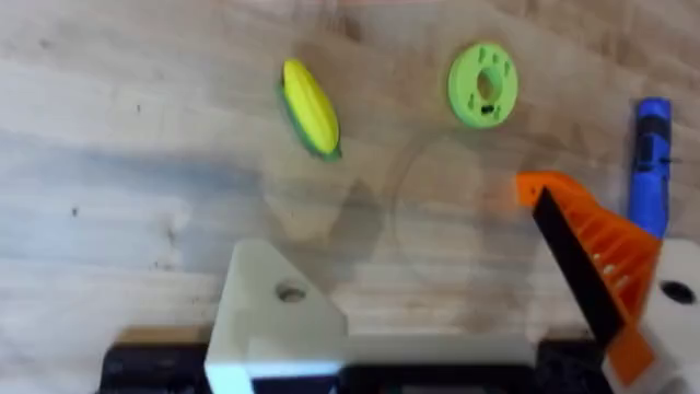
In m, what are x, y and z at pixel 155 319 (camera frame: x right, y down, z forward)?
(-0.159, 0.098, 0.330)

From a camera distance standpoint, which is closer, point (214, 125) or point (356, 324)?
point (214, 125)

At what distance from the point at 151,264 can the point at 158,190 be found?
0.06 m

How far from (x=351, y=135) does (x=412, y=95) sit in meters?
0.09

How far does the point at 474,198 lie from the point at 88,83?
1.289ft

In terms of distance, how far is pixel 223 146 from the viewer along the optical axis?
34.8 centimetres

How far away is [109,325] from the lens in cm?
31.6

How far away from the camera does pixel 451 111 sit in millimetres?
448

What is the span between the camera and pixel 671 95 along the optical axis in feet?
2.05

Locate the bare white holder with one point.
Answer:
[279, 319]

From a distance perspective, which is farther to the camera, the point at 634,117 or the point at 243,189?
the point at 634,117

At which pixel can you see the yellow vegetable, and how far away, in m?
[308, 105], 0.349 m

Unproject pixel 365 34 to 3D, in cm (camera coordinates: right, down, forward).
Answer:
(1.9, -16.7, 40.0)

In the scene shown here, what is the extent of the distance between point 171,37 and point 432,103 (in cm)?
26.4

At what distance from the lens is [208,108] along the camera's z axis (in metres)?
0.34

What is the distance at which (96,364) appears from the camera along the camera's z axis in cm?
31.3

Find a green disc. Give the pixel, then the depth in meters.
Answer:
(481, 83), 0.456 meters

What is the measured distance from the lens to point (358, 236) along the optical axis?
0.41 m

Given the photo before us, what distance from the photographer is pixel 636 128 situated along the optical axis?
59.0 cm

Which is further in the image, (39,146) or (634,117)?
(634,117)

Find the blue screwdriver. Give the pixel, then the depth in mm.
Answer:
(651,164), 562 mm
